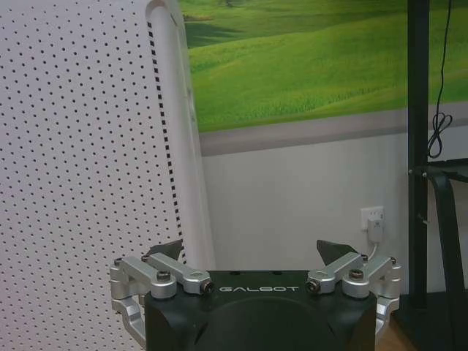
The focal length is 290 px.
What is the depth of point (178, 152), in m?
0.50
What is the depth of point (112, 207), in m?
0.50
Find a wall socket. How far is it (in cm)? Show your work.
Location: (373, 213)
Edge pixels: (361, 219), (384, 217)
Apparent size = √((384 − 361)² + (219 − 217)²) = 23 px
Real size ≈ 8.1 cm
Distance = focal length × real size / apparent size = 290 × 8.1 / 23 = 102.1 cm
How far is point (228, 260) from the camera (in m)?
1.10
